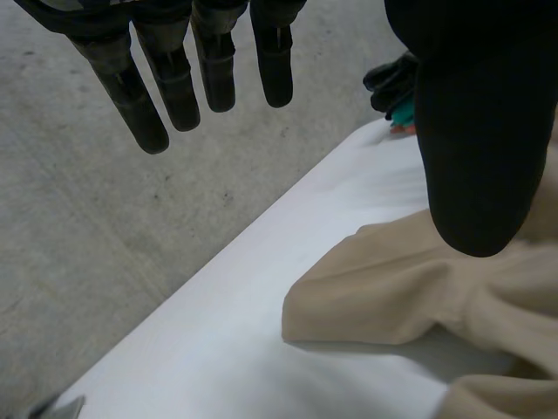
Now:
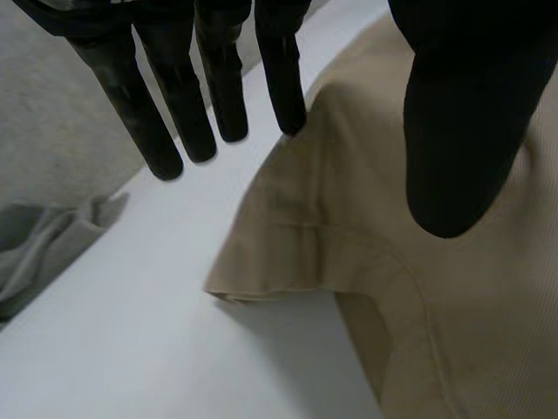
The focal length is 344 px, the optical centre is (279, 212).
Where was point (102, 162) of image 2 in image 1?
[58, 348]
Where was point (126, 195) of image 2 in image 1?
[82, 398]
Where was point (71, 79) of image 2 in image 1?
[37, 250]
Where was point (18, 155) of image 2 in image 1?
out of view
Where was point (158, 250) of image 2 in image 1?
out of view
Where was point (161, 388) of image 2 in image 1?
out of view
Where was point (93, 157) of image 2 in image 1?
[47, 342]
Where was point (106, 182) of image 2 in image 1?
[59, 375]
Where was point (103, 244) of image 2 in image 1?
out of view
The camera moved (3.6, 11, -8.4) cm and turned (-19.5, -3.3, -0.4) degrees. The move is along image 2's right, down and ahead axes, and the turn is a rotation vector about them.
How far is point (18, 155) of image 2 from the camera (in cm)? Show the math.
Match in image 1: out of view, so can't triangulate
Depth ≈ 56.6 cm
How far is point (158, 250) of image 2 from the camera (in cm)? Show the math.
Match in image 1: out of view, so can't triangulate
Depth ≈ 35.6 cm
